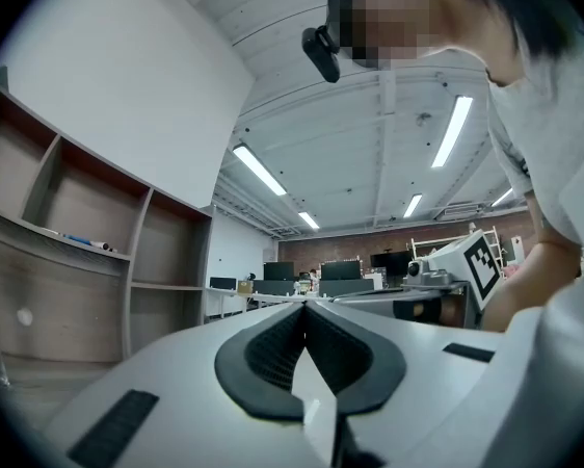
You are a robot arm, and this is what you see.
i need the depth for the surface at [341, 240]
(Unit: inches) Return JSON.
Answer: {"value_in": 193}
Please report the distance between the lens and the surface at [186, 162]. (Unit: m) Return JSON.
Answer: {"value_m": 0.63}
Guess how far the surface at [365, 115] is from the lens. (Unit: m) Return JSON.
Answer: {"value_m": 1.58}
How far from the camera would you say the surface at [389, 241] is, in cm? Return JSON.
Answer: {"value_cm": 441}
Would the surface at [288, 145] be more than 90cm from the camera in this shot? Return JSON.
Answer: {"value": true}
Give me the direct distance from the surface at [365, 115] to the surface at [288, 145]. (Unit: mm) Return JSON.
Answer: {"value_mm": 1160}
